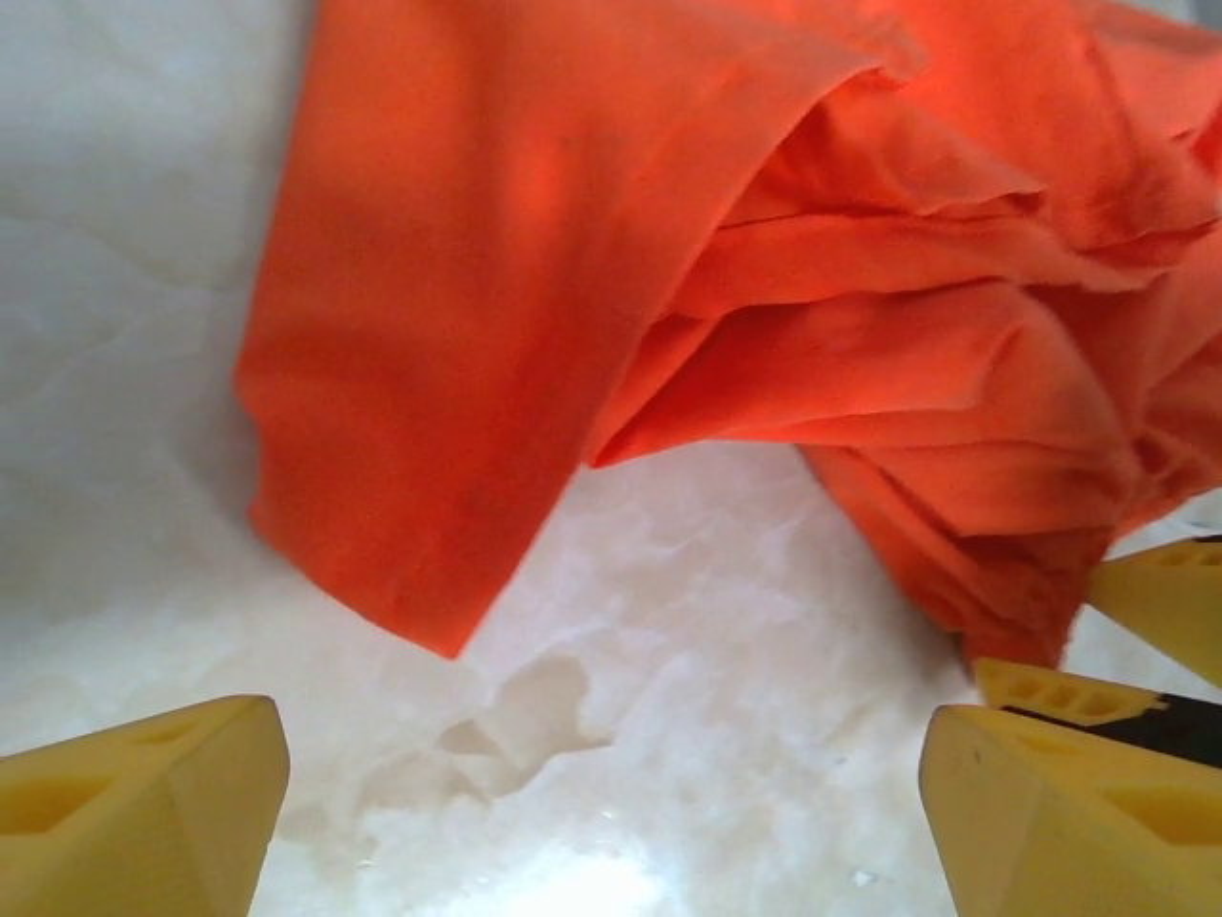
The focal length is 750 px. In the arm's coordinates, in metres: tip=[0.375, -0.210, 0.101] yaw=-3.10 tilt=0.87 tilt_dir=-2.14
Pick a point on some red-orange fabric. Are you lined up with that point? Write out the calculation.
Red-orange fabric: at (898, 237)
Spot straight below the gripper: (385, 692)
Gap right in the picture: about 0.100 m
Gap up in the picture: about 0.110 m
Picture right, in the arm's axes = (cos(yaw), sin(yaw)) = (cos(-3.10), sin(-3.10)) = (-0.999, -0.042)
Picture up, in the arm's axes = (-sin(yaw), cos(yaw)) = (0.042, -0.999)
Move = gap right * picture right + gap up * picture up = 0.100 * (-0.999, -0.042) + 0.110 * (0.042, -0.999) = (-0.095, -0.114) m
Goal = tip + move = (0.375, -0.210) + (-0.095, -0.114) = (0.280, -0.324) m
Distance to move = sqrt((-0.095)^2 + (-0.114)^2) = 0.148 m
Lined up (within 0.02 m)? 0.148 >= 0.02, so no
